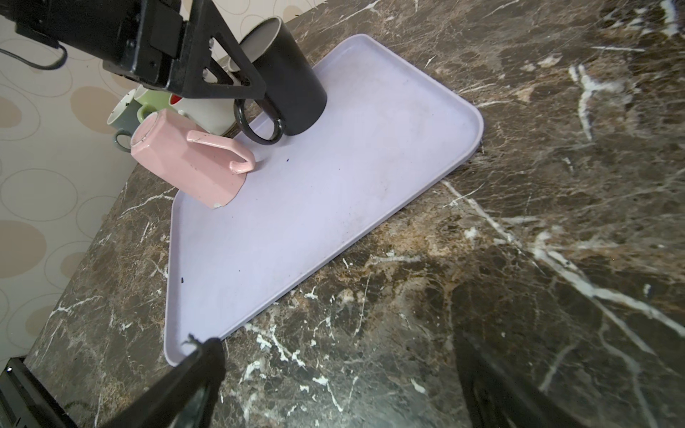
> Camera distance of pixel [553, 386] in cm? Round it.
13 centimeters
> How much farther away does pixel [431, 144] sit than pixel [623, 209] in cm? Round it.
8 centimeters
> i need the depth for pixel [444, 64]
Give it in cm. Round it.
26 centimeters
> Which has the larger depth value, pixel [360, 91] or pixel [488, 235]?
Pixel [360, 91]
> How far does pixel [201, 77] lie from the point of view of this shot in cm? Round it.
18 centimeters
